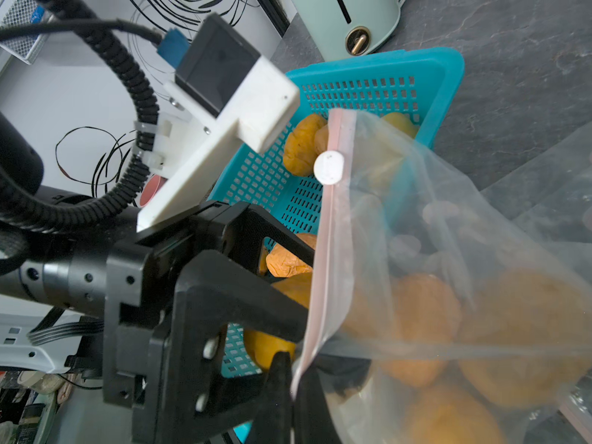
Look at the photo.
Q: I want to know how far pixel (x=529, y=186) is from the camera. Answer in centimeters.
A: ~23 centimeters.
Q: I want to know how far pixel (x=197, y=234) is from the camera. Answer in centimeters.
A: ~12 centimeters.
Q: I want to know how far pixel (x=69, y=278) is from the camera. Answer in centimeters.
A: ~11 centimeters.
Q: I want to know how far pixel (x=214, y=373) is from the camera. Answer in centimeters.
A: ~9 centimeters.
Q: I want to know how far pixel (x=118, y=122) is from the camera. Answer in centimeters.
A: ~56 centimeters.
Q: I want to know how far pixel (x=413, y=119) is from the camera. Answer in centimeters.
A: ~28 centimeters.
